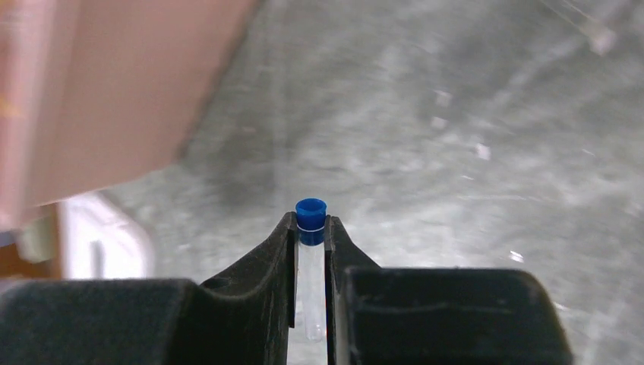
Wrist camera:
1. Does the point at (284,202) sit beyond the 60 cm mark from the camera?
No.
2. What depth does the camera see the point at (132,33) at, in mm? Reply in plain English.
From the viewpoint of this photo, the point at (132,33) is 191 mm away.
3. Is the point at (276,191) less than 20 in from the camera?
Yes.
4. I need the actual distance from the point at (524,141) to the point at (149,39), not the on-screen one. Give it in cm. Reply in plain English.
The distance of the point at (524,141) from the point at (149,39) is about 23.2 cm.
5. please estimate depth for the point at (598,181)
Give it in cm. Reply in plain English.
The range from the camera to the point at (598,181) is 17.0 cm.
